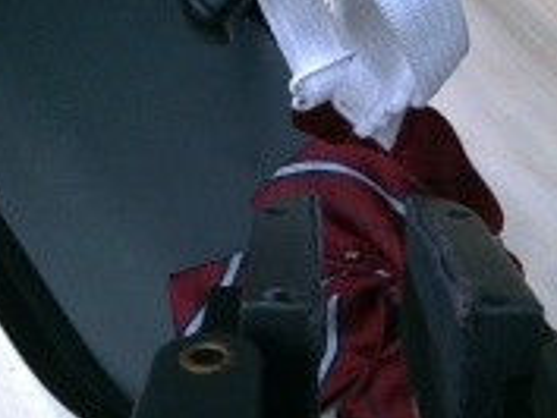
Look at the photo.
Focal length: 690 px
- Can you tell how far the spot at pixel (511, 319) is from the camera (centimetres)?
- 6.9 centimetres
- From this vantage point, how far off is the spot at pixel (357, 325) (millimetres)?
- 215 millimetres
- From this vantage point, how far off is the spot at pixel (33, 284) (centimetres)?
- 27.0 centimetres
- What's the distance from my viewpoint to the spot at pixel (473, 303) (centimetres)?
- 7.1 centimetres
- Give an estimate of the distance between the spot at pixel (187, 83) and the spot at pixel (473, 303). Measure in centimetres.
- 22.6 centimetres
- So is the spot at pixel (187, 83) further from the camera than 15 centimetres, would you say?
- yes
